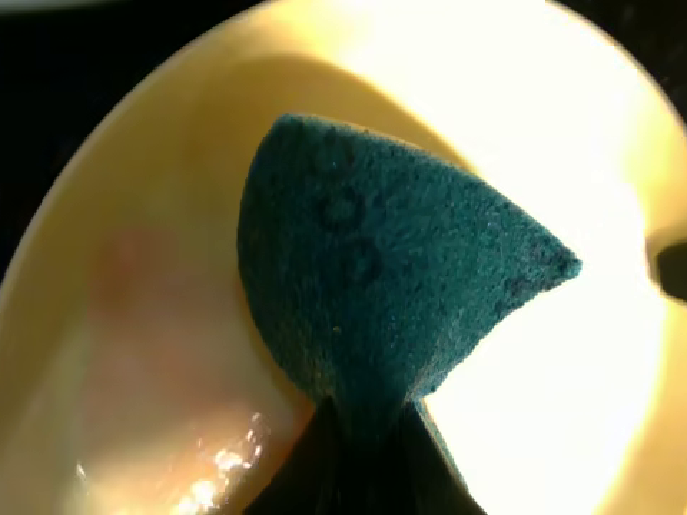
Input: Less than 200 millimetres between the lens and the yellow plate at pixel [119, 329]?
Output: Yes
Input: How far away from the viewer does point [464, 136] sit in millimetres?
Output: Approximately 120 millimetres
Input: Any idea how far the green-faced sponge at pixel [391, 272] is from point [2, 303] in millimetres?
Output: Approximately 72 millimetres
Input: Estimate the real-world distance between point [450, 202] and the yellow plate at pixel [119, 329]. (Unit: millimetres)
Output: Approximately 73 millimetres
